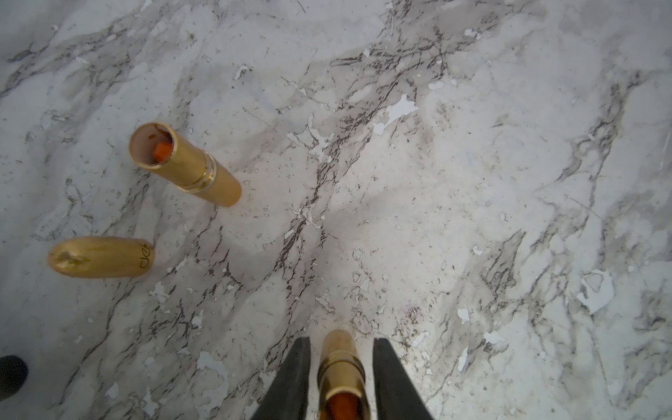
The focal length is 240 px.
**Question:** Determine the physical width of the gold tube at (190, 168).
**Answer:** I'd estimate 1.7 centimetres.

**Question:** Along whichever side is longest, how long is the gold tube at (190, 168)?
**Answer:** About 5.5 centimetres, I think.

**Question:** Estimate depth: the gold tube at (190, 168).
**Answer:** Somewhere near 9.2 centimetres.

